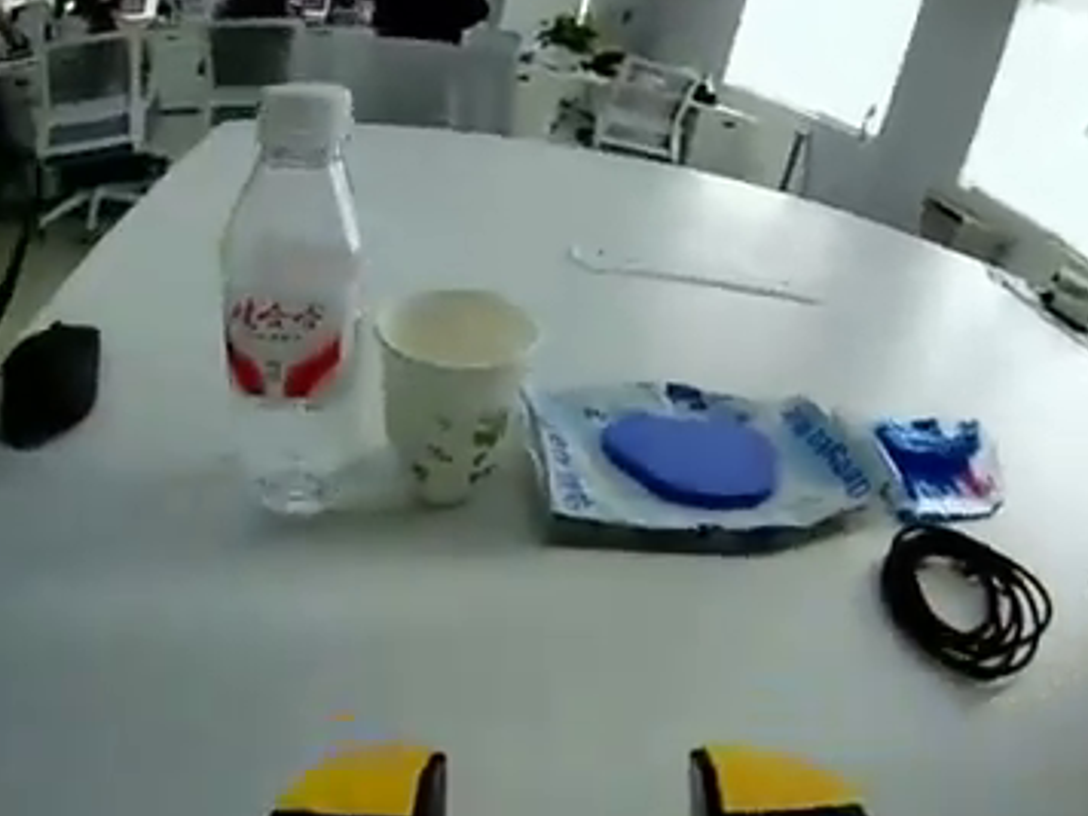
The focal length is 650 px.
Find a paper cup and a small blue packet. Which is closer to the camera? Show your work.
Paper cup: at (453, 389), depth ≈ 24.4 cm
Small blue packet: at (936, 466), depth ≈ 40.7 cm
Comparison: 24.4 < 40.7
Answer: paper cup
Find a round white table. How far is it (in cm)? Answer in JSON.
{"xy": [123, 661], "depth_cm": 18.7}
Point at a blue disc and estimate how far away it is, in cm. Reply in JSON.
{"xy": [689, 463], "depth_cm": 34.3}
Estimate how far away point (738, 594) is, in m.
0.290
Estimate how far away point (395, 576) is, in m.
0.254
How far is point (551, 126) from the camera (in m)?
3.206
